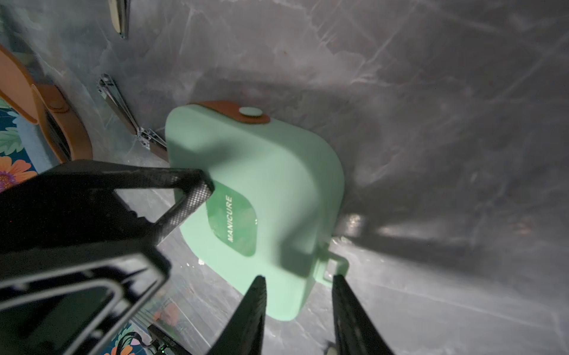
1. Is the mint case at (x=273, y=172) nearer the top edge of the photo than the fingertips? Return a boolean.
True
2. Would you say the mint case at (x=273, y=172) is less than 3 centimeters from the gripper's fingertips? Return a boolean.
False
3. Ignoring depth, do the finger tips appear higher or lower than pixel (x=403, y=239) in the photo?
Lower
